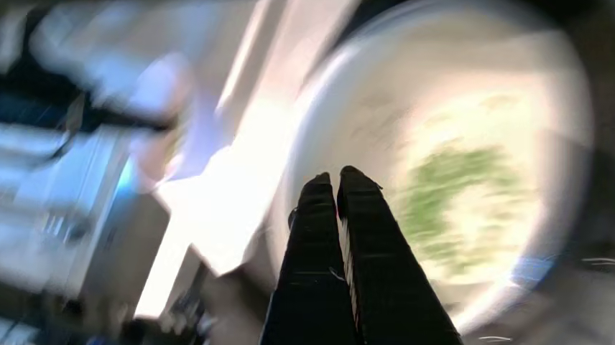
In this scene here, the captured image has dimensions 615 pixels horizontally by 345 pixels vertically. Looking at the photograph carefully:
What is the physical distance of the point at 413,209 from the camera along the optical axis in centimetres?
43.1

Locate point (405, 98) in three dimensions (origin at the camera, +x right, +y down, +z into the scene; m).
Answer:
(0.082, -0.061, 0.393)

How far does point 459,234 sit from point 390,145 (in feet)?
0.335

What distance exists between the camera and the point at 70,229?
1.329 meters

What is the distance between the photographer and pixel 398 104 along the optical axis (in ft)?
1.315

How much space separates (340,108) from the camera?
1.283ft

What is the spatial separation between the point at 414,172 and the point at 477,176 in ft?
0.199

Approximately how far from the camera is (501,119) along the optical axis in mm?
371

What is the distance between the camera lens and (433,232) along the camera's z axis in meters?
0.413

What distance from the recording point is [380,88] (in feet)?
1.253

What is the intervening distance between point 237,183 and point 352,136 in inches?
15.49

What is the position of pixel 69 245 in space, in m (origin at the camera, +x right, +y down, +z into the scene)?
(-0.694, 0.214, 1.327)

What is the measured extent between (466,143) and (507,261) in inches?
4.16

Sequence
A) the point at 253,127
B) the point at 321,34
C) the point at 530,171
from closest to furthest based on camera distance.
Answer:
the point at 530,171 → the point at 321,34 → the point at 253,127

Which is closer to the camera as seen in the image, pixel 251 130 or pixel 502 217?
pixel 502 217

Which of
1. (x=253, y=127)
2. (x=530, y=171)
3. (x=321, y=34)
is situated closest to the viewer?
(x=530, y=171)

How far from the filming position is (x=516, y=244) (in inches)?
13.86

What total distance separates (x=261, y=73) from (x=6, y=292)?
48.8 cm

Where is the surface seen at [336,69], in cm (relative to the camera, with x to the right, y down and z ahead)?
(2.3, -8.0, 36.9)

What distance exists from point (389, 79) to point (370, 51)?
1.29 inches

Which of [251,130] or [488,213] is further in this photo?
[251,130]

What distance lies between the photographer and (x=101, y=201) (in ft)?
4.169
